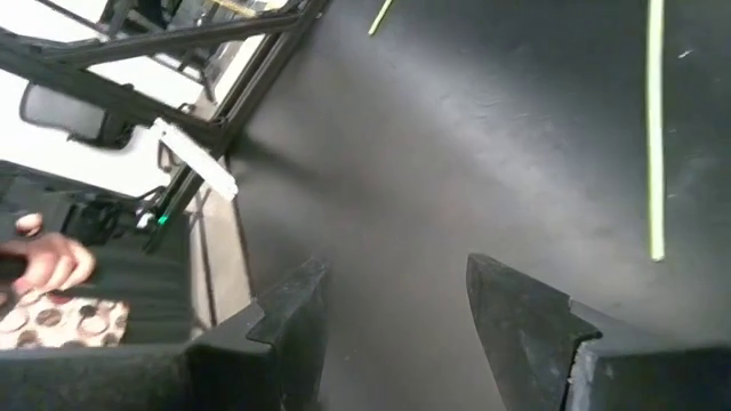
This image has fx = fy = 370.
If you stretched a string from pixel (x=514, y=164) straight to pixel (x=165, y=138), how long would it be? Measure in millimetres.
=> ~482 millimetres.
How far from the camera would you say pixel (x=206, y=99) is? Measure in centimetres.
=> ~303.3 centimetres.
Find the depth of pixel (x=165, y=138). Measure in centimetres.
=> ~52.4 centimetres.
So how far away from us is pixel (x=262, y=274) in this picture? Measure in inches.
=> ~17.1 inches.
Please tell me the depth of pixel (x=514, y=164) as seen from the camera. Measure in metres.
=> ~0.256 metres.
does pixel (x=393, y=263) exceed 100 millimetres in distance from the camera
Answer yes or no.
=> Yes.
